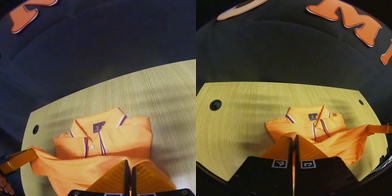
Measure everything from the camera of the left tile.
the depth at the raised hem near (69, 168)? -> 189 millimetres
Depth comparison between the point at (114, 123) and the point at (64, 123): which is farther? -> The point at (64, 123)
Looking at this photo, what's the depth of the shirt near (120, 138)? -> 231 millimetres
